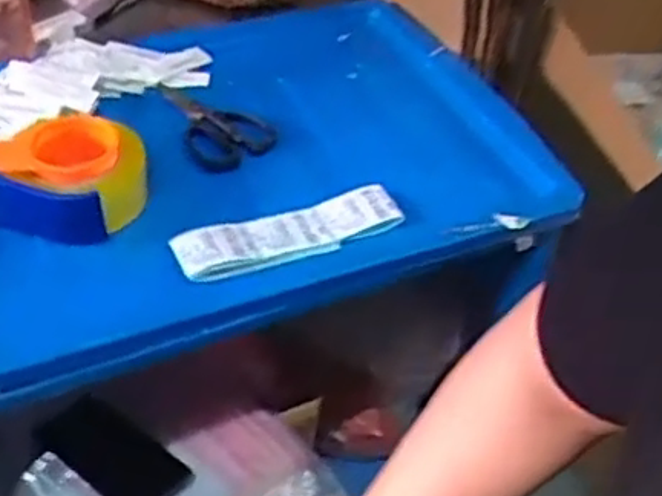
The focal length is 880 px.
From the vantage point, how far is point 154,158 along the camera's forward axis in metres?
0.853

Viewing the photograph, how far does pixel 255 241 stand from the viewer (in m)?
0.796

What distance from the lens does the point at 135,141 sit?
84.5 centimetres

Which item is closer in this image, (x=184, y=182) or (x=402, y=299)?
(x=184, y=182)

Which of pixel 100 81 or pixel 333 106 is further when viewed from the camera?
pixel 333 106

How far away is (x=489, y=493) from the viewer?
51.5 centimetres

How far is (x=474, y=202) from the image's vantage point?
3.352ft

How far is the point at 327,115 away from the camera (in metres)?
1.024

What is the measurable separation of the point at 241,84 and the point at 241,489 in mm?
444

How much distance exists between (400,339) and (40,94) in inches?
19.65

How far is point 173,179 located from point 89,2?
42.0 centimetres

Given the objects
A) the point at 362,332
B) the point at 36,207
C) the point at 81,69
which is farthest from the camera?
the point at 362,332

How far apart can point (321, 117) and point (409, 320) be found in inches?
10.40

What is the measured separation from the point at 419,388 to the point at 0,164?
59.4 centimetres

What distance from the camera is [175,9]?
1171 mm

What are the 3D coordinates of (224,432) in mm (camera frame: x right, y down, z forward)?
(-108, 188, 892)

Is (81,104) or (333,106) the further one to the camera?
(333,106)

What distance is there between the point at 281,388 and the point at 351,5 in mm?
489

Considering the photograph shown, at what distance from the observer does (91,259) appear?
770 mm

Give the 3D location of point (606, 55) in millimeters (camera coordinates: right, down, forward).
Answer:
(471, -329, 1507)

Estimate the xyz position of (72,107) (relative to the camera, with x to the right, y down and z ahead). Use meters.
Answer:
(-0.269, -0.146, 0.913)

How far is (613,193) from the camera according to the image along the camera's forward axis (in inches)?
58.58

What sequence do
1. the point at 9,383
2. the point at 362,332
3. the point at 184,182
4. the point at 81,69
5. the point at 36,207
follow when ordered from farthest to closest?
the point at 362,332
the point at 81,69
the point at 184,182
the point at 36,207
the point at 9,383
